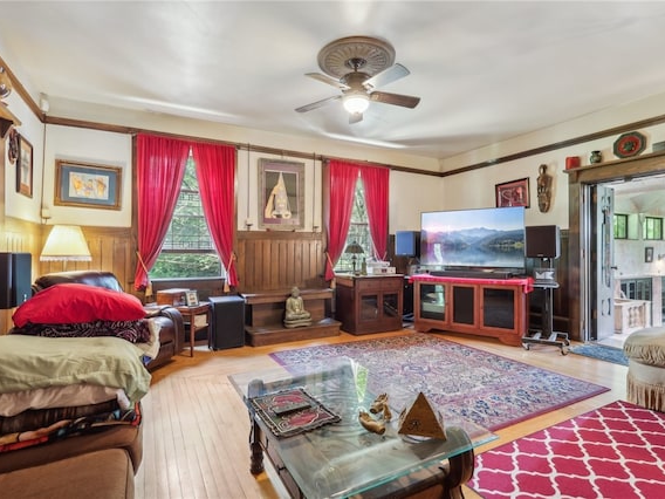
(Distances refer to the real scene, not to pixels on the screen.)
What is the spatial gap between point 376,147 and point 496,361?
3603 mm

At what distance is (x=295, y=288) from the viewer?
188 inches

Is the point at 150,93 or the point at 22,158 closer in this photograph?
the point at 22,158

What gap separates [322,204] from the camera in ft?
17.7

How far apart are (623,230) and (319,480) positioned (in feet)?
24.6

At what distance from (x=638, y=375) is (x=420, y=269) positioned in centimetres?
318

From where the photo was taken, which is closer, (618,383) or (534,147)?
(618,383)

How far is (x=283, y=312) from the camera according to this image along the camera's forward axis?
4.85m

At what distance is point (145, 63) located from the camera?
3130mm

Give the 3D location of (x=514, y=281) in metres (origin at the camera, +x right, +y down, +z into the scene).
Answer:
(2.23, 0.39, 4.37)

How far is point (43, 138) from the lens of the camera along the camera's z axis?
3819mm

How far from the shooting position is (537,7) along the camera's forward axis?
2.45m

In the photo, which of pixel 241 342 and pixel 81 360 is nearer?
pixel 81 360

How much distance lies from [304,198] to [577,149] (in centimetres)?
367

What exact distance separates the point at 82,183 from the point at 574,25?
193 inches

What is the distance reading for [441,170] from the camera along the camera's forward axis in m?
6.59

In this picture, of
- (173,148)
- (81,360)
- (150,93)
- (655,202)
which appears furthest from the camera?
(655,202)

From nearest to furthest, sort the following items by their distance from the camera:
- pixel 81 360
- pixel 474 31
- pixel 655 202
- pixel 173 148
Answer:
1. pixel 81 360
2. pixel 474 31
3. pixel 173 148
4. pixel 655 202

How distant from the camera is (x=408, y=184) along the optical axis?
6228 mm

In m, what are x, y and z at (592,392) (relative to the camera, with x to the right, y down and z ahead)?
(2.10, 1.16, 2.89)

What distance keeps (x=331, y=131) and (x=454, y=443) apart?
170 inches

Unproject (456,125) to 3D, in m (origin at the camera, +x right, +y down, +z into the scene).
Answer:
(1.66, -1.66, 4.80)

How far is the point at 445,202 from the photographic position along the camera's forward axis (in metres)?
6.55
